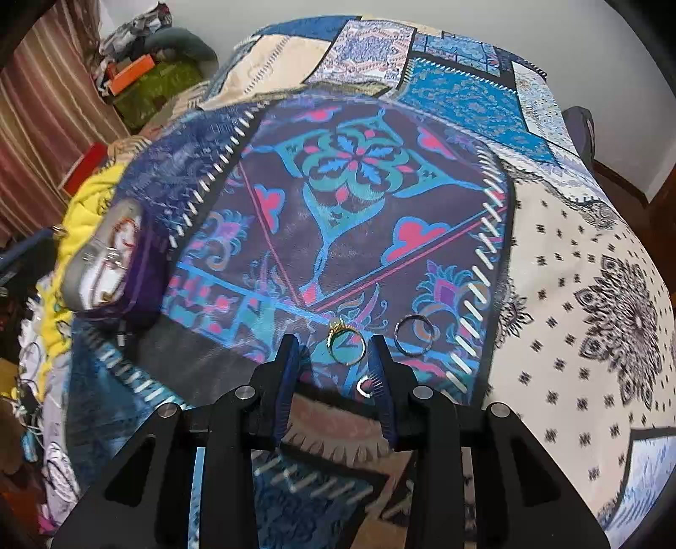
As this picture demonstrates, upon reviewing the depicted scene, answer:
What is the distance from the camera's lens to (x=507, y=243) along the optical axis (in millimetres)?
127

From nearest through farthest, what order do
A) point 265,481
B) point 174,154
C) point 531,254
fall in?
point 265,481, point 531,254, point 174,154

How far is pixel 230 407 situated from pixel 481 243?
0.475 ft

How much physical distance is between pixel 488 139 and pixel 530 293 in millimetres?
219

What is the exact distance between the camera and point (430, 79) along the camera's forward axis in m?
0.336

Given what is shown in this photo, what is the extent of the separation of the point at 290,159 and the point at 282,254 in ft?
0.224

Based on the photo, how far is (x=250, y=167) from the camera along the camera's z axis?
17.1cm

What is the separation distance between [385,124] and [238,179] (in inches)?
4.57

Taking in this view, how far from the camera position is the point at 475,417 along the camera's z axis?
66 millimetres

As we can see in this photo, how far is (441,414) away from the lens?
2.57 inches

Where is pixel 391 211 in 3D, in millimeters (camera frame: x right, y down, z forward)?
(34, -38, 139)

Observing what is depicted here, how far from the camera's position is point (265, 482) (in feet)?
0.306

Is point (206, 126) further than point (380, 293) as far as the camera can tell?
Yes

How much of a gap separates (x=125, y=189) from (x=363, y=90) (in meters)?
0.294

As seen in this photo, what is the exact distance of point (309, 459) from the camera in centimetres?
10.1

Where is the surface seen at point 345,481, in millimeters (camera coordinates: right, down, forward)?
(8, 95, 96)

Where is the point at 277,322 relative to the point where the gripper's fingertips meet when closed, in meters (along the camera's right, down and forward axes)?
(-0.029, -0.014, 0.008)

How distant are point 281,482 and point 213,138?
256 mm

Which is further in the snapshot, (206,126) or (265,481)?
(206,126)

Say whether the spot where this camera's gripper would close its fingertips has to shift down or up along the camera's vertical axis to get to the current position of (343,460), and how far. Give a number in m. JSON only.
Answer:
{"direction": "down", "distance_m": 0.048}

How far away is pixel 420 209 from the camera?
13.7cm

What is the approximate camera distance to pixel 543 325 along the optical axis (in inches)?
4.29

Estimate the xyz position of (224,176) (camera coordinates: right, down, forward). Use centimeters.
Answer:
(-7.9, -7.8, 17.5)

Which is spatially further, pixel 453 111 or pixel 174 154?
pixel 453 111

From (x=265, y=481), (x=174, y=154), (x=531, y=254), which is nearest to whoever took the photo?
(x=265, y=481)

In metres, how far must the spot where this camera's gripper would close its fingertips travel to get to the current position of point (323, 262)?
0.048

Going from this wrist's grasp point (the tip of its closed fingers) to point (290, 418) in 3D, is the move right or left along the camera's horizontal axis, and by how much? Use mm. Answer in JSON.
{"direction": "left", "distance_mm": 20}
